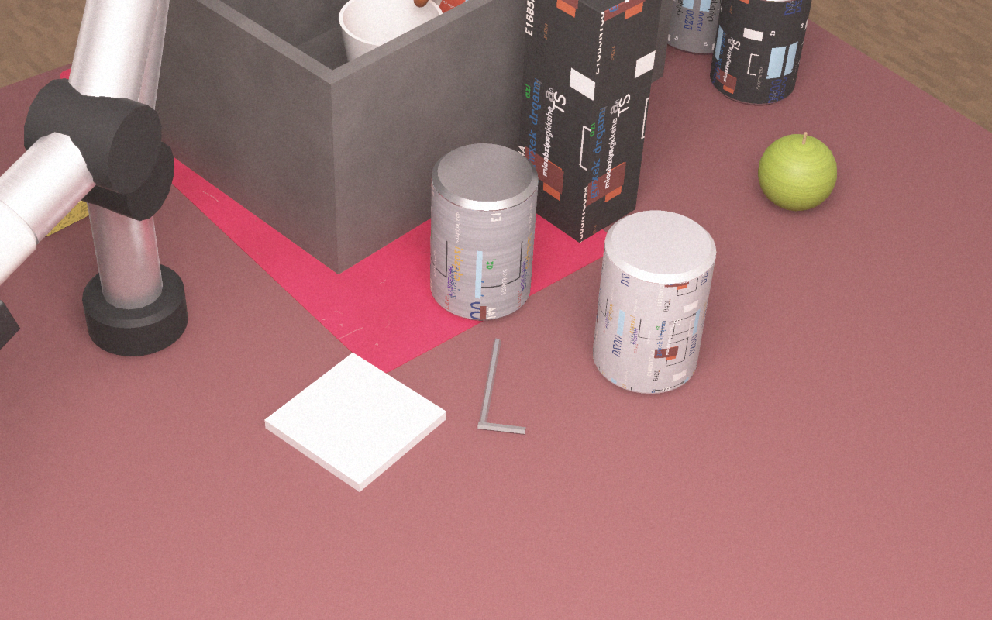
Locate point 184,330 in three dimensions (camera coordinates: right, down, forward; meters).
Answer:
(-0.221, 0.015, 1.120)

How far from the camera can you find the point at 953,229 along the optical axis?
1245 millimetres

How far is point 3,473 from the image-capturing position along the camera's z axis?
1023 millimetres

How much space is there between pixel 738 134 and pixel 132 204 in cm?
54.3

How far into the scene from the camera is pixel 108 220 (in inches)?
40.84

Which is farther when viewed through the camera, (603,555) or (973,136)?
(973,136)

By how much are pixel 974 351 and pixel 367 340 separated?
1.433 feet

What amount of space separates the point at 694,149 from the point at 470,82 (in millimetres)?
228

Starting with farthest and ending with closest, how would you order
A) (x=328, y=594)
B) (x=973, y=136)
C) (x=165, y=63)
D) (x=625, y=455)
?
(x=973, y=136), (x=165, y=63), (x=625, y=455), (x=328, y=594)

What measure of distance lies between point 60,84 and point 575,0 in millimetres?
361

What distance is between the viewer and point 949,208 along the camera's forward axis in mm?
1264

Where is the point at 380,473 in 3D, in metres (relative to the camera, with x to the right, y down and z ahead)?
(-0.075, 0.107, 1.034)

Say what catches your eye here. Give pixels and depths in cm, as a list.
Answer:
- hex key [487,397]: 108.3 cm

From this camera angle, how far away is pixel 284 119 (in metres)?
1.125

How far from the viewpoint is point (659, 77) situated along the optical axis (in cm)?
138.2

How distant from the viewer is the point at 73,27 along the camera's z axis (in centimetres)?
294.5

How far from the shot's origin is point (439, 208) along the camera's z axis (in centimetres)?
109.2

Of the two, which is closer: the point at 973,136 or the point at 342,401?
the point at 342,401
